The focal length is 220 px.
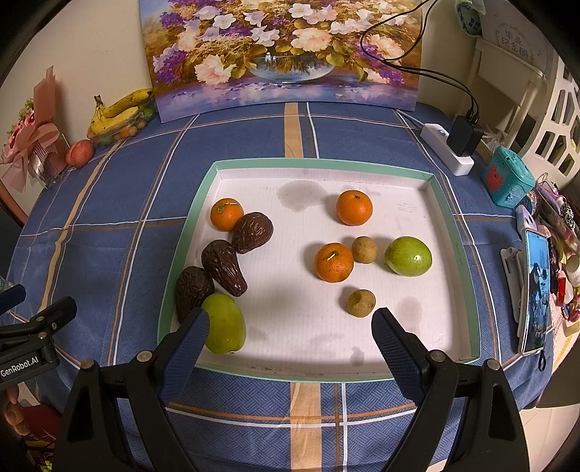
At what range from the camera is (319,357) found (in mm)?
173

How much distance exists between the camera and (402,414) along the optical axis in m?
0.138

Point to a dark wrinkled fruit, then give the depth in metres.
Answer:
(192, 288), 0.177 metres

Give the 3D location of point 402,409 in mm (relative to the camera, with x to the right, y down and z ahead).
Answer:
(101, 142, 140)

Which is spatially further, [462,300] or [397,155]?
[397,155]

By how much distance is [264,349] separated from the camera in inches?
7.01

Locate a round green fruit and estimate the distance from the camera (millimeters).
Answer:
(407,256), 179 millimeters

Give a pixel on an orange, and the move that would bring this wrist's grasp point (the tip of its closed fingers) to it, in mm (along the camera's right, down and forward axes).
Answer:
(226, 214), offset (-64, -71, 86)

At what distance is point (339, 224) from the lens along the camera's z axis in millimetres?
236

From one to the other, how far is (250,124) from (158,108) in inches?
10.03

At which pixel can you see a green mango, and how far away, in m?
(226, 324), 0.159 m

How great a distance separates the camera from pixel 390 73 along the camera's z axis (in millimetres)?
319

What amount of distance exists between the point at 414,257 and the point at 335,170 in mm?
143

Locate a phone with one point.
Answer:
[536, 290]

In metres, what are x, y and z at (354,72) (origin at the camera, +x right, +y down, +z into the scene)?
(0.132, -0.358, 0.331)

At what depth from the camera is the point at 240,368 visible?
0.171 meters

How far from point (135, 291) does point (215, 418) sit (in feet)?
0.533

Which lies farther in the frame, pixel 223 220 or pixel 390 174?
pixel 390 174

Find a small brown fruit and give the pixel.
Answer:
[361,302]

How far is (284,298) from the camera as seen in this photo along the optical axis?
0.200 metres

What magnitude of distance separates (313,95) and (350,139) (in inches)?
6.47

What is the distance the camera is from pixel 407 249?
180 mm

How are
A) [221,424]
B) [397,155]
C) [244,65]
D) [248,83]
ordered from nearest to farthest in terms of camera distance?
[221,424] < [397,155] < [244,65] < [248,83]
